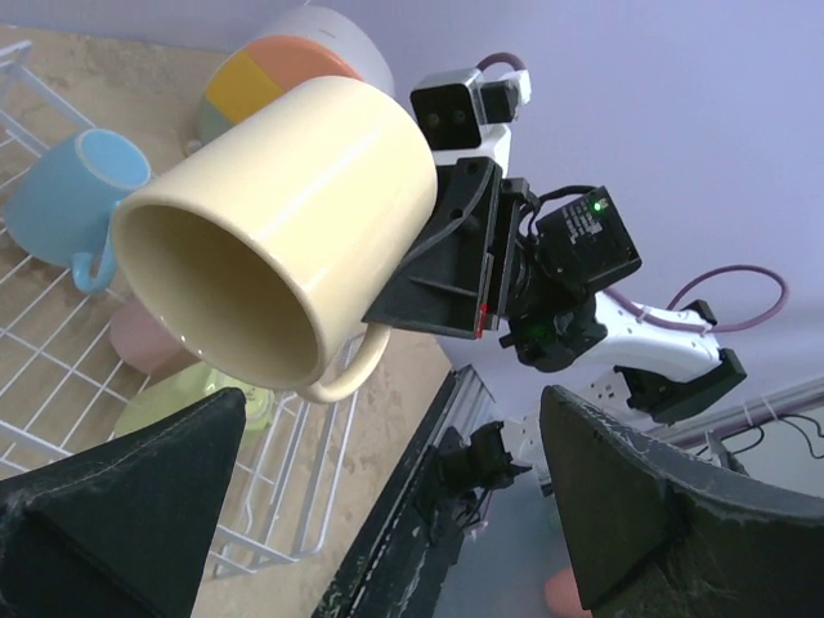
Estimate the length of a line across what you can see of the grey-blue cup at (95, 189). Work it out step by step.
True size ≈ 12.3 cm
Edge pixels: (44, 261), (130, 142)
Apparent size = sqrt((130 - 44)^2 + (261 - 142)^2) = 147 px
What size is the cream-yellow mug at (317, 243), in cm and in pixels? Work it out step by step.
True size ≈ 11.4 cm
Edge pixels: (177, 336), (434, 167)
Apparent size = sqrt((434 - 177)^2 + (336 - 167)^2) = 308 px
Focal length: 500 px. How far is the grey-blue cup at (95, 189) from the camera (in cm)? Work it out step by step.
Depth = focal length * true size / apparent size = 500 * 12.3 / 147 = 41.8 cm
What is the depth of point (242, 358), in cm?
17.7
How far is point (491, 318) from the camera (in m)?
0.278
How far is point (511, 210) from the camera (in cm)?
28.5
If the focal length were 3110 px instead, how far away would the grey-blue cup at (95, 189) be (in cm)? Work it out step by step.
Depth = focal length * true size / apparent size = 3110 * 12.3 / 147 = 260.2 cm
